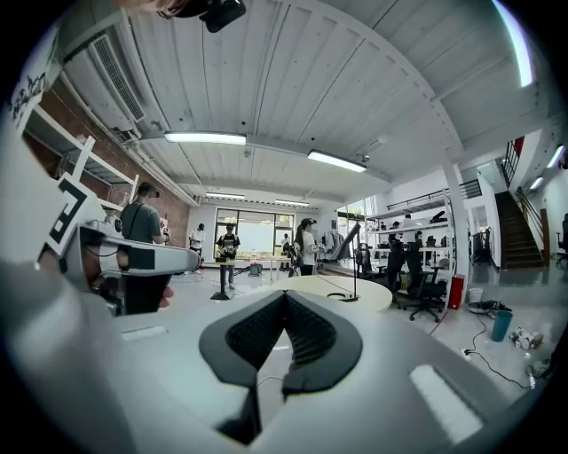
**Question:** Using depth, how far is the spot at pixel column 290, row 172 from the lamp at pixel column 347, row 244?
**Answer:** 2.37 m

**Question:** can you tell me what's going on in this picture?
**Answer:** it's a wide fisheye view from a gripper in a bright workshop-like room, with a few people standing around, shelves along the side, office chairs and a round table.

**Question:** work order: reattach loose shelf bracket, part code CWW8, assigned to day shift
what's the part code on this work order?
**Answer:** the part code is CWW8.

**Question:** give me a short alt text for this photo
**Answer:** fisheye view past a black-tipped gripper into a workshop with people, shelves and chairs.

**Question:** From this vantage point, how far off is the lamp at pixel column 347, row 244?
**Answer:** Maybe 0.79 m.

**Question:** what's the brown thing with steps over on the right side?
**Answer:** a staircase

